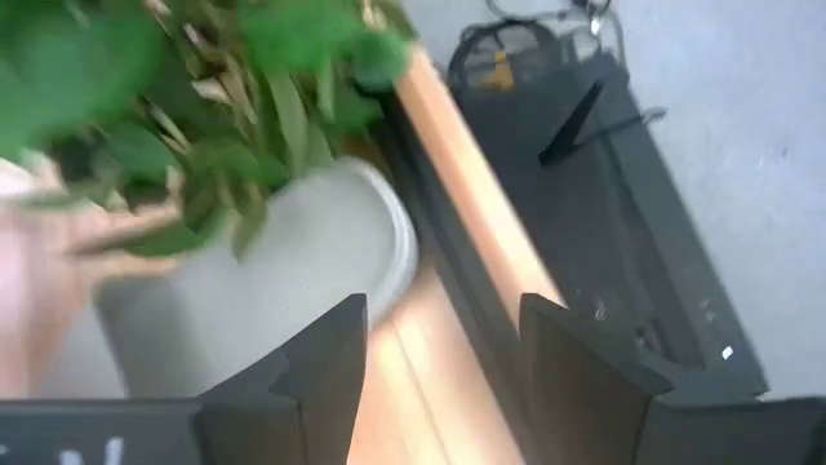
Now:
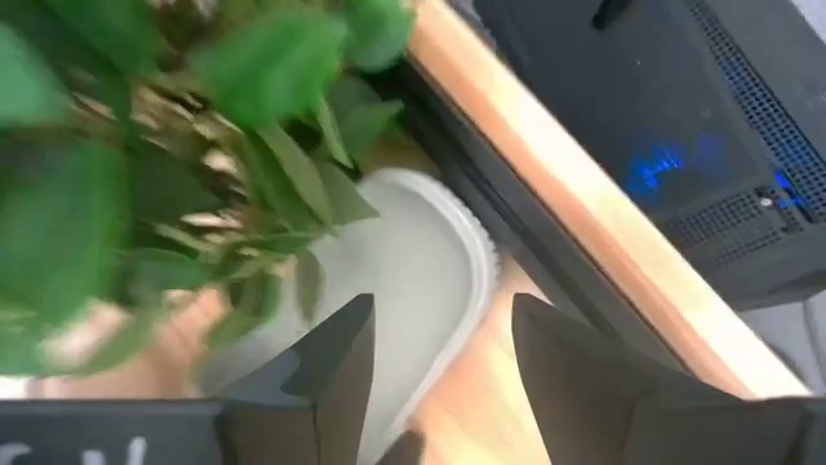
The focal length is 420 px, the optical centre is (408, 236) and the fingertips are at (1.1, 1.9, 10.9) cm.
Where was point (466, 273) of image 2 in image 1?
[387, 257]
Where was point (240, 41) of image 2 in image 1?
[280, 10]
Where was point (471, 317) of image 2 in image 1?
[383, 301]
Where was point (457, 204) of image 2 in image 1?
[399, 202]
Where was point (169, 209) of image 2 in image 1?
[166, 101]
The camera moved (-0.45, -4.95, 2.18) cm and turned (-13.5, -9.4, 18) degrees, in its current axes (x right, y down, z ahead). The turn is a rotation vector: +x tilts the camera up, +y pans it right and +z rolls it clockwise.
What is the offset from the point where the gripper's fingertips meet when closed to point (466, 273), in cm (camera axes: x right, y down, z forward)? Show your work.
Same point in image 1: (387, 257)
Lens distortion: small
Without the rotation = (387, 257) rotated by (13.5, 9.4, -18) degrees = (447, 153)
Shift in y = 153 - 273 = -120 px
Pixels from centre = 153 - 236 = -83 px
Depth = (focal length · move down - pixels from centre · move ahead) / shift = (420 · (-4.95) - (-83) · 2.18) / (-120) = (-2079 - (-180.94)) / (-120) = -1898.06 / (-120) = 15.8 cm
Right of the camera = (x - centre x) · depth / focal length = (466 - 408) · 15.8 / 420 = 2.2 cm
Down from the camera = (y - centre y) · depth / focal length = (273 - 236) · 15.8 / 420 = 1.4 cm
Offset = (right, down, depth) - fingertips = (2.2, 1.4, 15.8) - (1.1, 1.9, 10.9) = (1.1, -0.5, 4.9) cm
Between the fingers? no
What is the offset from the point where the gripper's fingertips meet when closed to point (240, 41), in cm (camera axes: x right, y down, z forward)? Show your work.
Same point in image 1: (280, 10)
Lens distortion: small
Without the rotation = (280, 10) rotated by (13.5, 9.4, -18) degrees = (252, -71)
Shift in y = -71 - 41 = -112 px
Pixels from centre = -71 - 236 = -307 px
Depth = (focal length · move down - pixels from centre · move ahead) / shift = (420 · (-4.95) - (-307) · 2.18) / (-112) = (-2079 - (-669.26)) / (-112) = -1409.74 / (-112) = 12.6 cm
Right of the camera = (x - centre x) · depth / focal length = (240 - 408) · 12.6 / 420 = -5.0 cm
Down from the camera = (y - centre y) · depth / focal length = (41 - 236) · 12.6 / 420 = -5.8 cm
Offset = (right, down, depth) - fingertips = (-5.0, -5.8, 12.6) - (1.1, 1.9, 10.9) = (-6.1, -7.7, 1.7) cm
Between the fingers? no
